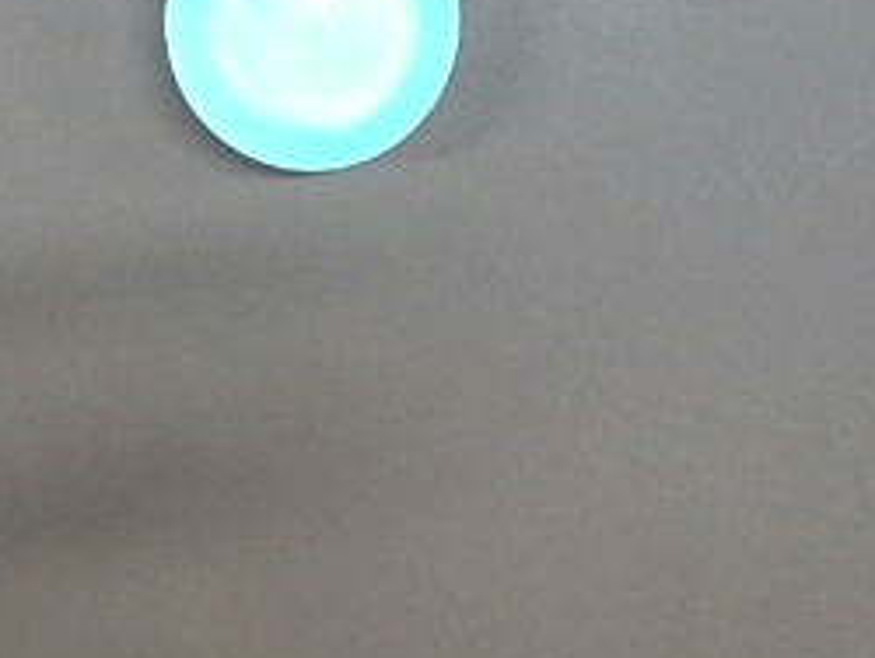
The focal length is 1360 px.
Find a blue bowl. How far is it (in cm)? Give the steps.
Pixel: (309, 26)
Endpoints: (162, 22), (460, 22)
Span in the image = 460 - 162 = 298 px
Real span ≈ 12.5 cm
Distance from the camera = focal length * real span / span in the image = 1360 * 12.5 / 298 = 57.0 cm
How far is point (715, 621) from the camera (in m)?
0.638
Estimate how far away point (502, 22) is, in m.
0.590
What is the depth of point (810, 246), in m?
0.602
